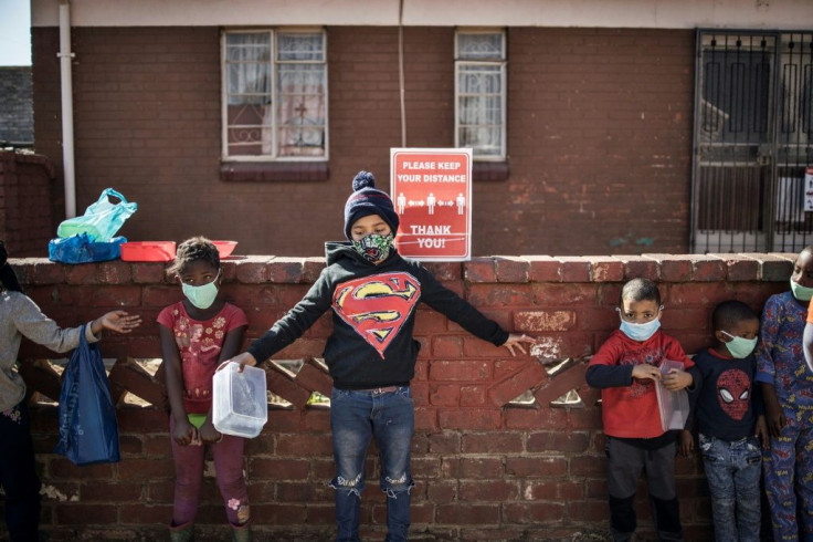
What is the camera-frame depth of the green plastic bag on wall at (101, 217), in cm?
355.1
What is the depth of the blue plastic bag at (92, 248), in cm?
349.4
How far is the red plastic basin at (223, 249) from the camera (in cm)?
366.4
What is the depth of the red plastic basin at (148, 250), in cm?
351.0
